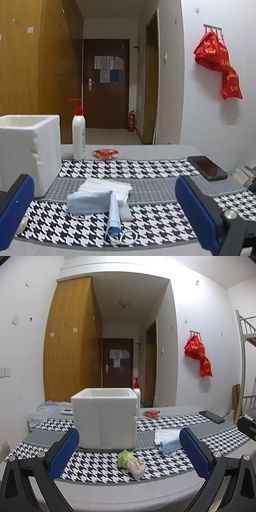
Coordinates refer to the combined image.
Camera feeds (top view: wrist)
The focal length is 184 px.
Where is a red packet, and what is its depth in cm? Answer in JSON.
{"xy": [105, 153], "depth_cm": 59.9}
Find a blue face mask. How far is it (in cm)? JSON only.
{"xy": [92, 201], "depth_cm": 32.4}
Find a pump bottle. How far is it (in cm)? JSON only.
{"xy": [79, 138], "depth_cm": 57.1}
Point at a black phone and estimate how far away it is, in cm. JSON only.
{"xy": [207, 168], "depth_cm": 47.8}
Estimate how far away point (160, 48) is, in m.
2.026
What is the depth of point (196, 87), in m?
1.384
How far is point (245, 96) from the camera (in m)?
1.366
